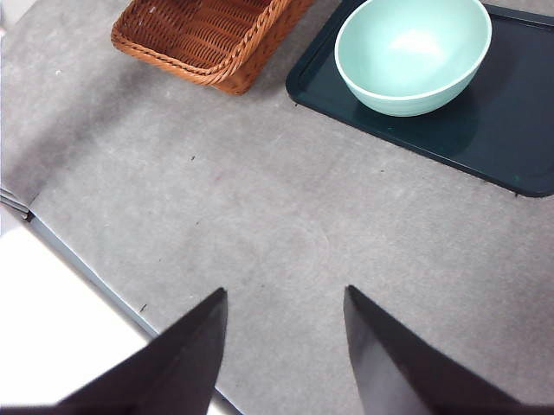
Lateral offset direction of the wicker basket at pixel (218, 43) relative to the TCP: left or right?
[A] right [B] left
[B]
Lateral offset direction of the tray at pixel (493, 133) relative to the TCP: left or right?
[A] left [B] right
[B]
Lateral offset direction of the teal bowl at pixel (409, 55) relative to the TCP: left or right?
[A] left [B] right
[B]
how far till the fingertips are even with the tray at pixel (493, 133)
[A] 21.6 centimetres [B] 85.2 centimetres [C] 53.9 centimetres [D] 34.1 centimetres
[A]
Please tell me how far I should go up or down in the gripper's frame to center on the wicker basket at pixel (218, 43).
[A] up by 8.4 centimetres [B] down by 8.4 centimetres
[A]
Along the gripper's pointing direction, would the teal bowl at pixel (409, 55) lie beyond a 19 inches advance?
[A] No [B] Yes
[A]
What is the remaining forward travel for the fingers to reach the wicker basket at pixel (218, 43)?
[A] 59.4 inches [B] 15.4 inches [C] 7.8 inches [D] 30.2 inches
[B]
